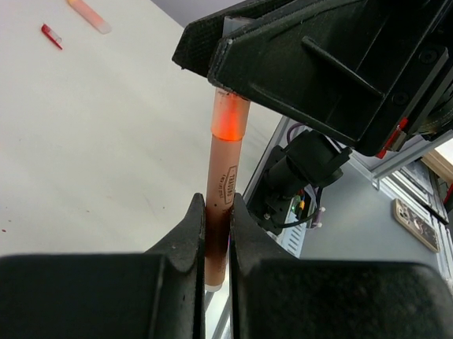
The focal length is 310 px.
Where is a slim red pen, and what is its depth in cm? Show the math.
Location: (49, 33)
Edges: (42, 25), (59, 43)
Apparent size = √((59 − 42)² + (43 − 25)²) = 25 px
Physical size ≈ 3.6 cm
Depth = focal length × physical size / apparent size = 310 × 3.6 / 25 = 44.6 cm
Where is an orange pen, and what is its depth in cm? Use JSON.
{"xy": [73, 0], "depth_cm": 54.9}
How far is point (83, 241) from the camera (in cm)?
34.1
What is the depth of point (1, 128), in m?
0.36
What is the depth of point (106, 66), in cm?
50.7
